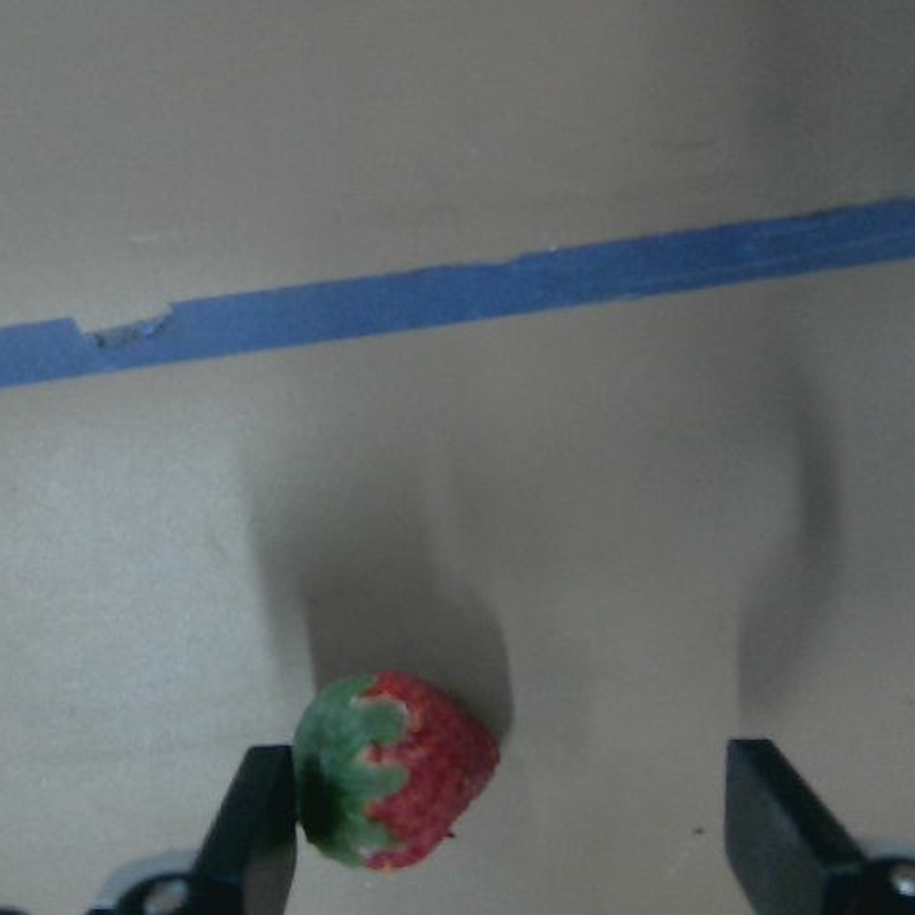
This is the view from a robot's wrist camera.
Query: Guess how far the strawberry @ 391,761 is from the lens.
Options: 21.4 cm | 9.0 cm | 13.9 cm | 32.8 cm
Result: 13.9 cm
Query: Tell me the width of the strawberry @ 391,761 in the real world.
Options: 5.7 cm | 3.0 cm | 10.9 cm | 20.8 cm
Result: 3.0 cm
